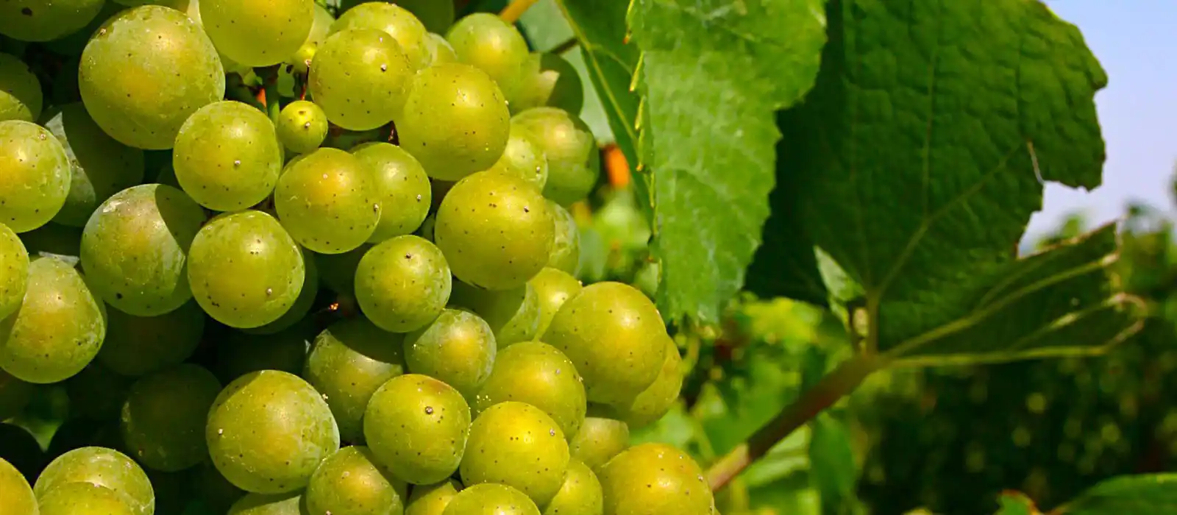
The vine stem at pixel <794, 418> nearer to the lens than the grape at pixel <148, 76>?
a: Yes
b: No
b

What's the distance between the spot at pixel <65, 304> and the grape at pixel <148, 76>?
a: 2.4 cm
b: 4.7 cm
a

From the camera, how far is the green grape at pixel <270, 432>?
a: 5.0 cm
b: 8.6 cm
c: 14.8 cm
c

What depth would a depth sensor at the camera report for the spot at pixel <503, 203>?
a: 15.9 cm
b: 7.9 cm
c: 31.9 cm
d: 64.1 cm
a

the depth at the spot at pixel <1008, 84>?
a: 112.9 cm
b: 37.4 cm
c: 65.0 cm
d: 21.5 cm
d

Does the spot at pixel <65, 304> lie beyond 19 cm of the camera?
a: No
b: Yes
a

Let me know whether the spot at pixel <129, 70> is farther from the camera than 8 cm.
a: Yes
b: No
a

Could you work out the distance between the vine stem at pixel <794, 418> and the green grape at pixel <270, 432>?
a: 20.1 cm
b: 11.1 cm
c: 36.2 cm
b

